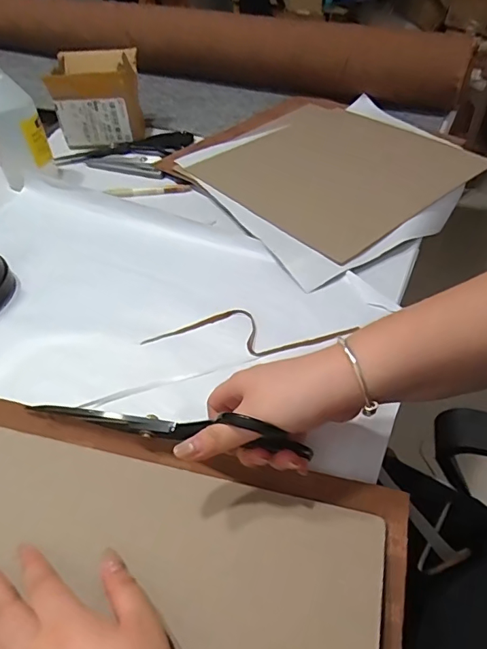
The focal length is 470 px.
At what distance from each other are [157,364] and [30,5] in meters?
1.04

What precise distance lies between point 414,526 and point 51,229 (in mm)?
569

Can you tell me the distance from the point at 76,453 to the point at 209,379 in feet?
0.45

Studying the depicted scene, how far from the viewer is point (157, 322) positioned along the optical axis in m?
0.52

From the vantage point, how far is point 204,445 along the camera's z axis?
13.35 inches

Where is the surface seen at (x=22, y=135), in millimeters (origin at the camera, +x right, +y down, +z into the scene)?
(-315, -269, 669)

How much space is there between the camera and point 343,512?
0.37 m

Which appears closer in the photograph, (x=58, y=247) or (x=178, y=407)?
(x=178, y=407)

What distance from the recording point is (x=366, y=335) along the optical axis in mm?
339

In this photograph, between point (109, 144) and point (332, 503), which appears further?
point (109, 144)

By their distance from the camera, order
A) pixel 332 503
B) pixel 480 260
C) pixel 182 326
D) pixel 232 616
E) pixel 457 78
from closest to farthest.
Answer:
pixel 232 616
pixel 332 503
pixel 182 326
pixel 457 78
pixel 480 260

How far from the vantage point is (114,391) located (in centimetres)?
45.7

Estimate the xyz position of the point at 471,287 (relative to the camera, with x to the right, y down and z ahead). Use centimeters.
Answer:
(17.0, -2.8, 35.1)

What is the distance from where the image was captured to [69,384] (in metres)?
0.46

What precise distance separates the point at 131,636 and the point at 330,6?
2141 mm

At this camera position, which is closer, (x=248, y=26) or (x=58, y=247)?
(x=58, y=247)

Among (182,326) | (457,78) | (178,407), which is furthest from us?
(457,78)

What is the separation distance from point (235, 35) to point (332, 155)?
31.5 centimetres

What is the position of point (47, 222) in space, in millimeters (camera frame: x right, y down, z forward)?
(-268, -140, 645)

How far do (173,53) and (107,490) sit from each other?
3.100ft

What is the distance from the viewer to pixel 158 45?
99.9 cm

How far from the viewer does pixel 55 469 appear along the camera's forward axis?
405 mm

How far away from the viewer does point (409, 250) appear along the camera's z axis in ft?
1.94
